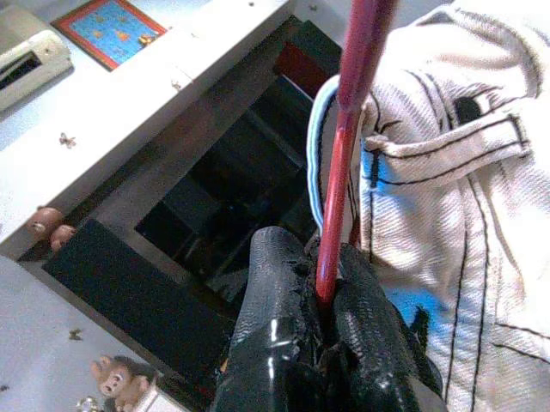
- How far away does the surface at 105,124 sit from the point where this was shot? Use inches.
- about 31.8 inches
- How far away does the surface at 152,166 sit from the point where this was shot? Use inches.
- about 34.5 inches
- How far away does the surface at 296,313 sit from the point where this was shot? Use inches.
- about 2.5 inches
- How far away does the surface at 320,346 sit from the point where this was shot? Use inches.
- about 2.5 inches
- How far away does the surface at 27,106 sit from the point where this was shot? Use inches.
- about 32.9 inches
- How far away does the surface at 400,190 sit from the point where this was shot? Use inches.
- about 4.1 inches
